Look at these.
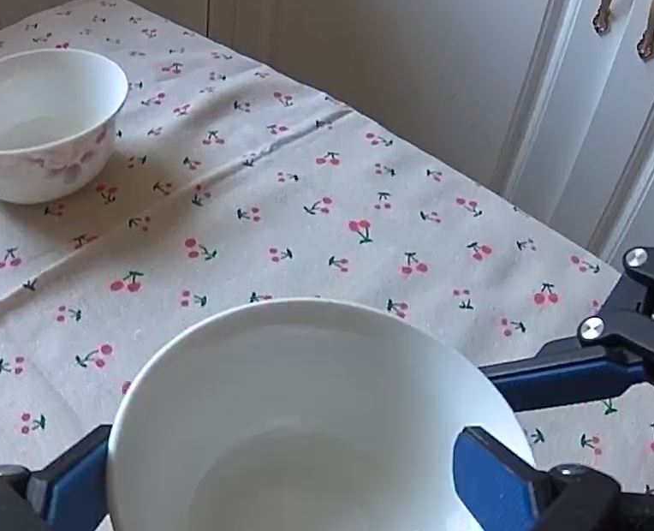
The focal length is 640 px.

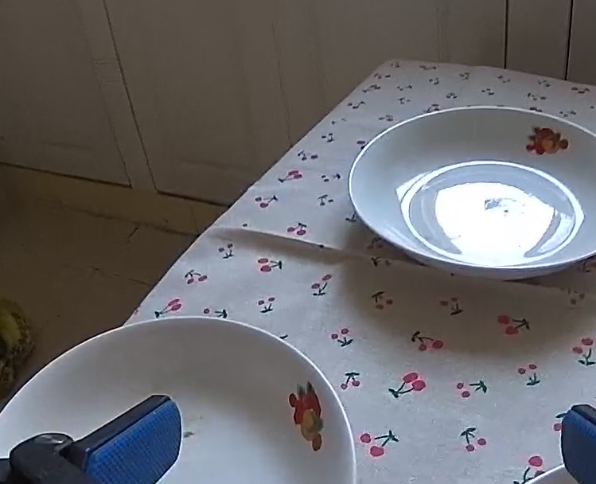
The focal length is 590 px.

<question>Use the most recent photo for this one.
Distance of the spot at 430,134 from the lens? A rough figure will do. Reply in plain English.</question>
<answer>Looks like 42 centimeters.</answer>
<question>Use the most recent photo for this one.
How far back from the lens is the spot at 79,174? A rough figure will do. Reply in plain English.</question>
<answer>I'd estimate 144 centimeters.</answer>
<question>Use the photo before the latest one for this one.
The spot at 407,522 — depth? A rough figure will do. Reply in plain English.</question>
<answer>Looks like 17 centimeters.</answer>
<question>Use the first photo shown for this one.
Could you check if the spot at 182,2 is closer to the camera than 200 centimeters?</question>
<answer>Yes.</answer>
